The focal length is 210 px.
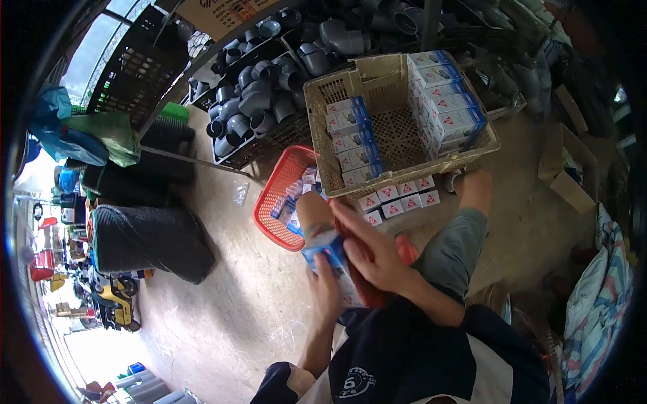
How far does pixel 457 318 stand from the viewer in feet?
0.92

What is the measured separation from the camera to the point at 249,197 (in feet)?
4.12

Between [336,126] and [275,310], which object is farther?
[275,310]

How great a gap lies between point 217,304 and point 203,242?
50.5 centimetres

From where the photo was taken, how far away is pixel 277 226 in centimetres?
101.3

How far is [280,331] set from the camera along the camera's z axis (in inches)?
44.56

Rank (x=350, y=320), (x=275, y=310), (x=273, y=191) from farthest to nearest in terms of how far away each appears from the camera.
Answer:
(x=275, y=310) > (x=273, y=191) > (x=350, y=320)

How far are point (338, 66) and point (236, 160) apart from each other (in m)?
0.71

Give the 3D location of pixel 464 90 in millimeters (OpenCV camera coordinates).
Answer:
(375, -317, 405)

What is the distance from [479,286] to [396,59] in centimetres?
110.2

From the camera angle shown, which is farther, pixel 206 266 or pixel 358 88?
pixel 206 266

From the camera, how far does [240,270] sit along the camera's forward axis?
124.5 centimetres

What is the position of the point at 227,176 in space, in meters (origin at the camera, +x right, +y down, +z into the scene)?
(-0.721, -0.213, 1.355)

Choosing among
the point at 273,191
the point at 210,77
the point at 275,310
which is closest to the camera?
the point at 210,77

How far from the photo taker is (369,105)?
0.68m

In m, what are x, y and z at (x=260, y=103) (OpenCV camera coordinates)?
(-0.290, -0.443, 0.778)

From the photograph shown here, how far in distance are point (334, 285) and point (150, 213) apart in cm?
139.7

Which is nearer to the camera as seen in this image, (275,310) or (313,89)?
(313,89)

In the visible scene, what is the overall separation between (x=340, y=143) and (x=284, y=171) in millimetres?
428

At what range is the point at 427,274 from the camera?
485 millimetres

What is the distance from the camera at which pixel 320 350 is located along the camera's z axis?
316 mm

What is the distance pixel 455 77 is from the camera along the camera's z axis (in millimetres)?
411

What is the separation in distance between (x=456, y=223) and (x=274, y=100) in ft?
2.72
